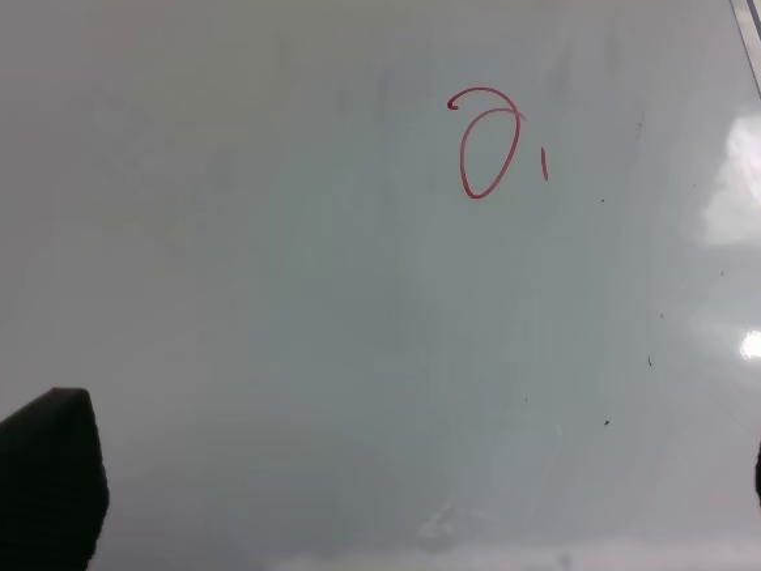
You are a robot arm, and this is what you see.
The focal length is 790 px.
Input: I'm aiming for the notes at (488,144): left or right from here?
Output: right
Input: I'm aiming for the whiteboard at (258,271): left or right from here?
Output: left
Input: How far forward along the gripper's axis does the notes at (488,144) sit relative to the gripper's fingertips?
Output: roughly 35.2 cm
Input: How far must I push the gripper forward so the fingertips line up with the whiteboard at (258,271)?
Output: roughly 29.5 cm
